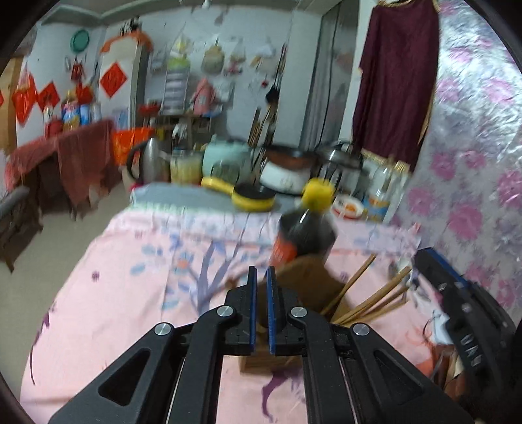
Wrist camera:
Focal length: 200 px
I'm curious how wide the yellow cap at (318,193) is. Reply in plain English. Probably around 0.035 meters.
In this image, which is closer: the chopstick at (352,281) or the yellow pan at (251,198)? Reply in plain English. Going with the chopstick.
Range to the yellow cap at (318,193)? Reply in plain English. About 0.211 meters from the camera.
how far between the chopstick at (352,281) and the yellow pan at (251,198)
Reply in plain English. Around 0.486 meters, point to point.
